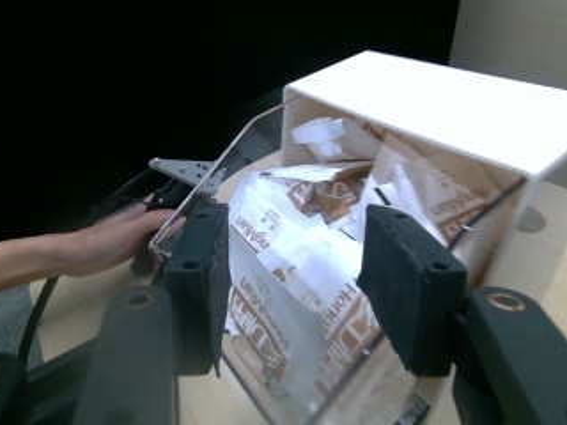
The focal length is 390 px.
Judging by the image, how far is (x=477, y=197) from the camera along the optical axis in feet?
0.592

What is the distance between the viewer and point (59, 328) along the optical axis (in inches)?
17.18

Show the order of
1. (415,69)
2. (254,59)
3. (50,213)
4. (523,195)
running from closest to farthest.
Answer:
(523,195)
(415,69)
(50,213)
(254,59)

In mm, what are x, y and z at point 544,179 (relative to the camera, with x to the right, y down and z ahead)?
(88, -11, 133)

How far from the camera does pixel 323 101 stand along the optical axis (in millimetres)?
200

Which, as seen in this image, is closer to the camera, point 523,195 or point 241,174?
point 523,195

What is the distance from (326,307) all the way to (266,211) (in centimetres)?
6.8

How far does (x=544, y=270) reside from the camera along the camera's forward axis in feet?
0.623

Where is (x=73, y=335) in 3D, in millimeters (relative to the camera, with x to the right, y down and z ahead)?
(-240, 141, 425)

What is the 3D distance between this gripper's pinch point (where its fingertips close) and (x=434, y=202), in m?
0.086

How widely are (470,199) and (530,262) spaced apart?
36 mm

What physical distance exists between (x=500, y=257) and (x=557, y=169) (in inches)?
1.41

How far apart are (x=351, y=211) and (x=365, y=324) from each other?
65 millimetres

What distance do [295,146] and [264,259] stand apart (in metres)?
0.079

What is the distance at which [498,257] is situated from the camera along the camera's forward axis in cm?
14.5

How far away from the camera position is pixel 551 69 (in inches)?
57.89

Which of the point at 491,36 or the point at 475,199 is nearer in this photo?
the point at 475,199

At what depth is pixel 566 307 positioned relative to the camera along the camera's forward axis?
0.370m

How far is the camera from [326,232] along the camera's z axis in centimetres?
17.5

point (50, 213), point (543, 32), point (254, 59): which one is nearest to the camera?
point (50, 213)

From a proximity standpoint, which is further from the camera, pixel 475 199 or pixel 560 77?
pixel 560 77

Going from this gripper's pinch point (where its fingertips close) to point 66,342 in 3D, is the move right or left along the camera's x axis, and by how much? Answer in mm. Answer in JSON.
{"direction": "left", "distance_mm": 248}

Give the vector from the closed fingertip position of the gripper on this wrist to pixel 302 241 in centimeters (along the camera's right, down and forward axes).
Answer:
(0.6, 0.7, 7.0)

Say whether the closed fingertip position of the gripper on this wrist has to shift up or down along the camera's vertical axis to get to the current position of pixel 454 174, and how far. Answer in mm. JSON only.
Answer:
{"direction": "up", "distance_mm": 24}

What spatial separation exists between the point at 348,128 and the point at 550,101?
0.276ft

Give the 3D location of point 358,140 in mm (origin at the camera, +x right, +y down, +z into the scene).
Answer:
(39, -38, 205)

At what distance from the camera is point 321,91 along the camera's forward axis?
0.677 ft
